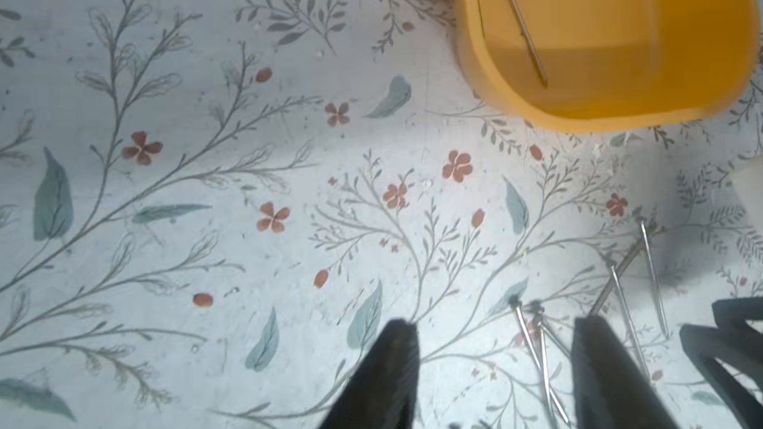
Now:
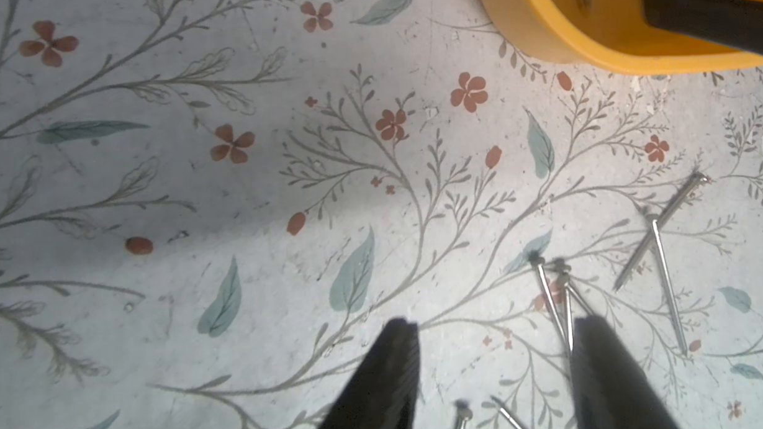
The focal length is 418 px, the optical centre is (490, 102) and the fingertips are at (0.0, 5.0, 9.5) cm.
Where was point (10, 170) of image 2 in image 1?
[113, 244]
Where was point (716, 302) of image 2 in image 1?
[675, 336]
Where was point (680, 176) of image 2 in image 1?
[638, 227]
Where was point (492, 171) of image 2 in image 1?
[476, 230]
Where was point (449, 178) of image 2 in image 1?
[442, 237]
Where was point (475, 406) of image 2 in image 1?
out of view
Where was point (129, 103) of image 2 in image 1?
[198, 190]
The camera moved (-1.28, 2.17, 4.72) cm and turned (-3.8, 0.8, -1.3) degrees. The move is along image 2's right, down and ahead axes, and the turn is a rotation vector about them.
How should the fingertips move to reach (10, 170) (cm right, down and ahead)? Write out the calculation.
In image 1: (113, 244)
Lens distortion: small
With the camera's turn undone = (113, 244) rotated by (3.8, -0.8, 1.3) degrees = (107, 207)
Disparity in x = 107 - 10 = 97 px
Pixels from centre = 107 - 490 = -383 px
Depth = (focal length * move right - pixels from centre * move ahead) / disparity = (418 * (-1.28) - (-383) * 4.72) / 97 = (-535.04 - (-1807.76)) / 97 = 1272.72 / 97 = 13.1 cm
Right of the camera: about -15.1 cm
Down from the camera: about 2.0 cm
From the fingertips = (right, down, depth) - fingertips = (-15.1, 2.0, 13.1) - (0.0, 5.0, 9.5) = (-15.1, -3.0, 3.6) cm
Between the fingers? no
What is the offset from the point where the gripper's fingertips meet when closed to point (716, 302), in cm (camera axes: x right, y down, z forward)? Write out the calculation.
In image 1: (675, 336)
Lens distortion: small
With the camera's turn undone = (675, 336) rotated by (3.8, -0.8, 1.3) degrees = (657, 303)
Disparity in x = 657 - 716 = -59 px
Pixels from centre = 657 - 490 = 167 px
Depth = (focal length * move right - pixels from centre * move ahead) / disparity = (418 * (-1.28) - 167 * 4.72) / (-59) = (-535.04 - 788.24) / (-59) = -1323.28 / (-59) = 22.4 cm
Right of the camera: about 12.1 cm
Down from the camera: about 10.1 cm
From the fingertips = (right, down, depth) - fingertips = (12.1, 10.1, 22.4) - (0.0, 5.0, 9.5) = (12.1, 5.1, 12.9) cm
Between the fingers? no
